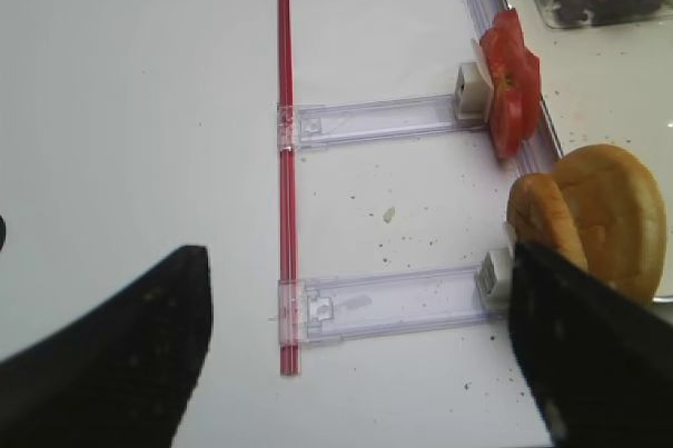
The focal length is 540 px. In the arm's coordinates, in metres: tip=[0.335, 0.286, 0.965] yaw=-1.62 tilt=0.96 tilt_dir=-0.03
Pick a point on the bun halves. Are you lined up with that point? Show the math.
Bun halves: at (590, 221)
Going straight down, the gripper lands at: (366, 421)
Gap right in the image ≈ 0.118 m
Gap up in the image ≈ 0.084 m
Image right, in the arm's axes = (cos(yaw), sin(yaw)) = (cos(-1.62), sin(-1.62)) = (-0.049, -0.999)
Image up, in the arm's axes = (-sin(yaw), cos(yaw)) = (0.999, -0.049)
Move = gap right * image right + gap up * image up = 0.118 * (-0.049, -0.999) + 0.084 * (0.999, -0.049) = (0.078, -0.122) m
New position = tip + move = (0.335, 0.286) + (0.078, -0.122) = (0.413, 0.164) m
Distance to move = sqrt(0.078^2 + (-0.122)^2) = 0.145 m
Lined up (within 0.02 m)? 0.145 >= 0.02, so no
